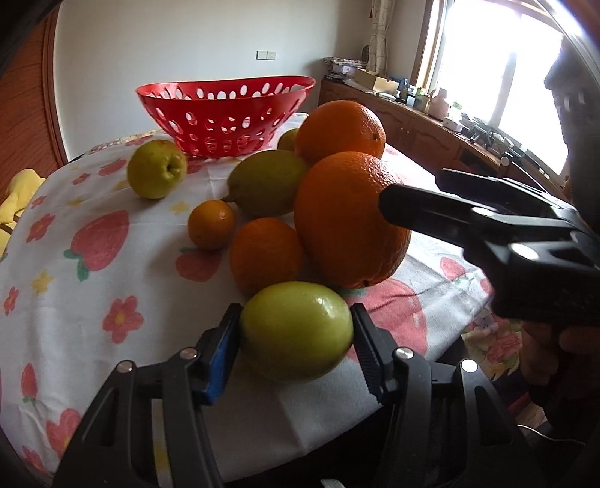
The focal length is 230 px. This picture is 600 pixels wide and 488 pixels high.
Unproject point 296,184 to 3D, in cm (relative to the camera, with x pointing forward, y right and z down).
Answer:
(16.8, -0.1, -4.8)

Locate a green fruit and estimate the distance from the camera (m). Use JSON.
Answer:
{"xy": [296, 330], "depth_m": 0.084}

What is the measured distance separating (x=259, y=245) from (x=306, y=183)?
0.152ft

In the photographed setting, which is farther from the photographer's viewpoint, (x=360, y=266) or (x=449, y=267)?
(x=449, y=267)

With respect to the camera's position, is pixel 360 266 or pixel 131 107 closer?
pixel 360 266

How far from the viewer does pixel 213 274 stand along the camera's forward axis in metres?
0.149

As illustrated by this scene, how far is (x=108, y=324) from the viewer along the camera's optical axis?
106 mm

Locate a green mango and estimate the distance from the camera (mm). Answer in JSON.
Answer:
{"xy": [267, 181], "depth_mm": 163}

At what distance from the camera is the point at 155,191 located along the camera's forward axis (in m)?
0.177

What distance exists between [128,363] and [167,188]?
0.166 meters

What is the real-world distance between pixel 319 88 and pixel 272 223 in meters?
2.366

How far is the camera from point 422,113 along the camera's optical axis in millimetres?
1176

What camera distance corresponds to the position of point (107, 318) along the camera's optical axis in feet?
0.356

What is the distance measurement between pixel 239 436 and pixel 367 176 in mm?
151

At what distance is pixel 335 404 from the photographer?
0.336 ft

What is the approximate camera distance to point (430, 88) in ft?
4.436

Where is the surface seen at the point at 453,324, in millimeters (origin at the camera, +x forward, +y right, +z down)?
(145, 123, 59)

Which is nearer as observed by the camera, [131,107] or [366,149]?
[366,149]

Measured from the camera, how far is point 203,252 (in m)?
0.161
